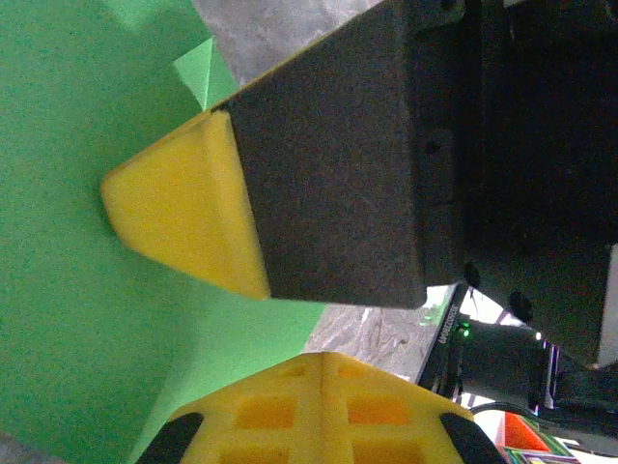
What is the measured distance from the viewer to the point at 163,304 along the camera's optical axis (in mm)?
98

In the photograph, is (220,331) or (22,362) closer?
(22,362)

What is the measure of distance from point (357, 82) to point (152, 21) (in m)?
0.061

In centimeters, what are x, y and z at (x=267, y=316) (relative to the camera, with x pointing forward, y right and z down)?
(13.3, -1.6, 2.9)

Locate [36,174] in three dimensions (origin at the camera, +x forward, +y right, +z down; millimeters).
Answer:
(73, -54, -11)

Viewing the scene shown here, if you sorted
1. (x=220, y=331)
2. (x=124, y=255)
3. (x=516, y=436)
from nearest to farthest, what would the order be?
1. (x=124, y=255)
2. (x=220, y=331)
3. (x=516, y=436)

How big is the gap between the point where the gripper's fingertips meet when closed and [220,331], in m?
0.037

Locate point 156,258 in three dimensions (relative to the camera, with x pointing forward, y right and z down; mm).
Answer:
(78, -32, 5)

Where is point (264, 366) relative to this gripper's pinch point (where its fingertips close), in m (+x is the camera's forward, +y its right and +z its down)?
(0.040, -0.019, 0.012)

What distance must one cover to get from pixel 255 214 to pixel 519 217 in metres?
0.050

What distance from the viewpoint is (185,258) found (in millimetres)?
73

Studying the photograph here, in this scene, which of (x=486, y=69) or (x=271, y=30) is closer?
(x=486, y=69)

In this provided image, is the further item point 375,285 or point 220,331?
point 220,331

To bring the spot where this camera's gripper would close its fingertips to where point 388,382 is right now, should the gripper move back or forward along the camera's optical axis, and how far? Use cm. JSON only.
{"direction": "back", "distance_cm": 1.9}

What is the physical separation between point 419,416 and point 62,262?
7.5cm

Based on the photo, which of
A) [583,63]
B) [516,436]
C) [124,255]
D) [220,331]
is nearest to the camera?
[583,63]

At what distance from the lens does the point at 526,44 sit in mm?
66

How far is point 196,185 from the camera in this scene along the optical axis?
0.064 meters

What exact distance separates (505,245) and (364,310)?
4.87 inches

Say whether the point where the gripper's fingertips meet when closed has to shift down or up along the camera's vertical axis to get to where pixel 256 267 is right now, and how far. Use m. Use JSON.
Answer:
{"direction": "up", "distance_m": 0.029}

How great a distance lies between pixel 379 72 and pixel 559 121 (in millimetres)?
31

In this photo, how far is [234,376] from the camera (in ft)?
0.396

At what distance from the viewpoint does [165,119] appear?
0.313 feet

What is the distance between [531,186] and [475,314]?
0.339 metres

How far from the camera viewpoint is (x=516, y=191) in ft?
0.237

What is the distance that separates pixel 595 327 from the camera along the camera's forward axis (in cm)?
6.1

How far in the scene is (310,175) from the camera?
0.064 metres
